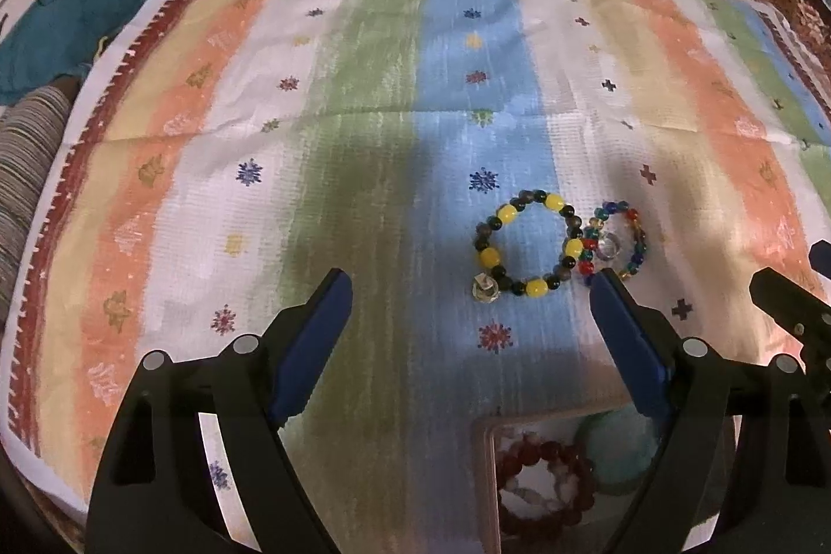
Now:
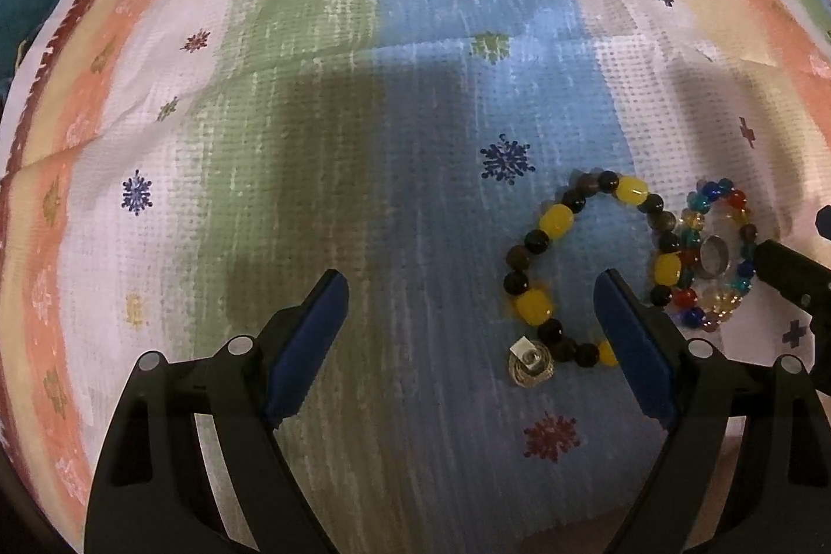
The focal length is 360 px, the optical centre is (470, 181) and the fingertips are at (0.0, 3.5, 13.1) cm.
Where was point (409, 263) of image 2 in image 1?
[424, 229]
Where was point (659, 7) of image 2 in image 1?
[600, 93]
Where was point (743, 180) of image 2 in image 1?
[637, 203]
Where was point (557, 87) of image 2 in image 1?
[519, 143]
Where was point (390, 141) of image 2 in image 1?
[420, 164]
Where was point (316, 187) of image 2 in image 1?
[375, 185]
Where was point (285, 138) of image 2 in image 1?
[358, 155]
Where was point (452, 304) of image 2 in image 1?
[446, 251]
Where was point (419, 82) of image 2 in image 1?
[438, 134]
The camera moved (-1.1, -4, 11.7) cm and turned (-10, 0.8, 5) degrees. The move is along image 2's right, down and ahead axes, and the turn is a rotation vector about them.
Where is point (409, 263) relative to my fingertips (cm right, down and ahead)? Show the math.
In image 1: (424, 229)
Lens distortion: small
Corrected for the turn = (424, 229) rotated by (10, -0.8, -5) degrees = (421, 170)
Disparity in y = 170 - 263 = -93 px
Pixels from centre = 170 - 181 = -11 px
Depth = (focal length * move down - pixels from centre * move ahead) / disparity = (360 * (-4) - (-11) * 11.7) / (-93) = (-1440 - (-128.7)) / (-93) = -1311.3 / (-93) = 14.1 cm
Right of the camera = (x - centre x) * depth / focal length = (409 - 470) * 14.1 / 360 = -2.4 cm
Down from the camera = (y - centre y) * depth / focal length = (263 - 181) * 14.1 / 360 = 3.2 cm
From the fingertips = (right, down, depth) - fingertips = (-2.4, 3.2, 14.1) - (0.0, 3.5, 13.1) = (-2.4, -0.3, 1.0) cm
Between the fingers? maybe
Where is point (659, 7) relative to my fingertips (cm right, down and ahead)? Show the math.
In image 1: (600, 93)
Lens distortion: too large to triangulate
Estimated depth: about 19.5 cm
Right of the camera: about 12.5 cm
Down from the camera: about -11.6 cm
From the fingertips = (right, down, depth) - fingertips = (12.5, -11.6, 19.5) - (0.0, 3.5, 13.1) = (12.5, -15.1, 6.4) cm
Between the fingers? no
